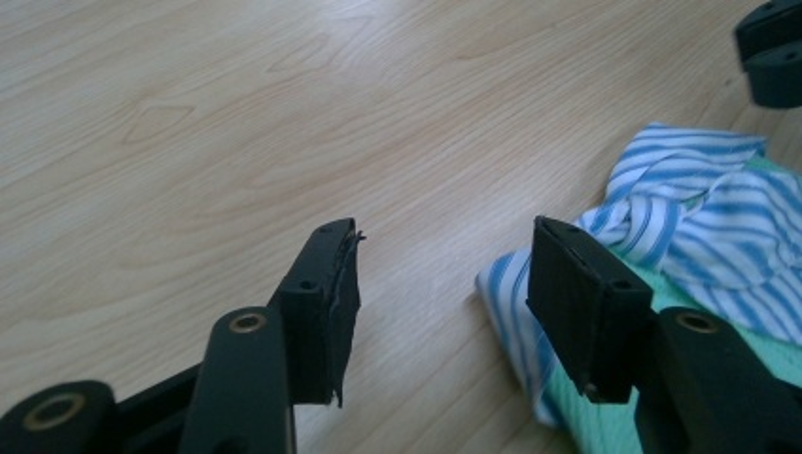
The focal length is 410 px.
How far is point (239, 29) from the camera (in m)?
0.20
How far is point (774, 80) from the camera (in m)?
0.14
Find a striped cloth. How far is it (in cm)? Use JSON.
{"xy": [697, 216], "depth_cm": 14.9}
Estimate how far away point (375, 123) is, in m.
0.18
